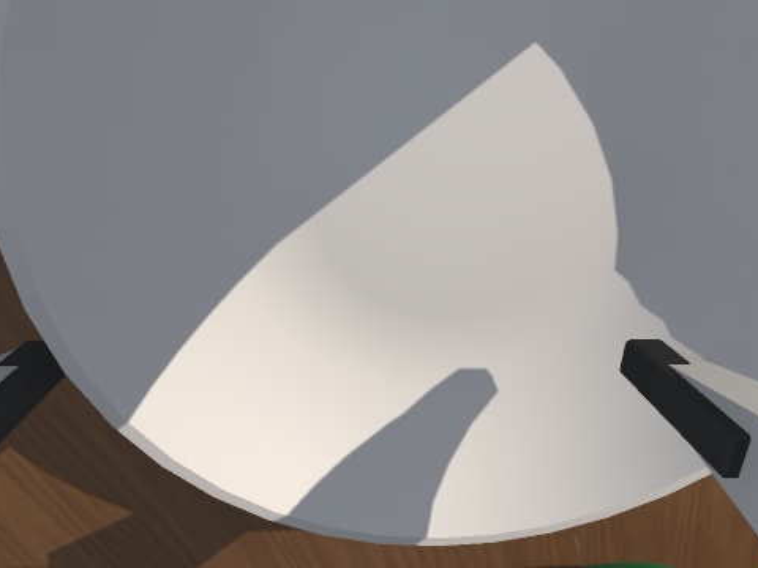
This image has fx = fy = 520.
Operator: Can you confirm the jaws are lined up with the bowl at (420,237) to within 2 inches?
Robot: yes
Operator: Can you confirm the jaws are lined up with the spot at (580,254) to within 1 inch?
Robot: no
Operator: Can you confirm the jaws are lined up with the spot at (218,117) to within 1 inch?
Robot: no
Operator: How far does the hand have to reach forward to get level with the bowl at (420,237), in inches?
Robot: 0.6 inches
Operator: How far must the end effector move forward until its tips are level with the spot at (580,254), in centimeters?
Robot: 1.9 centimeters
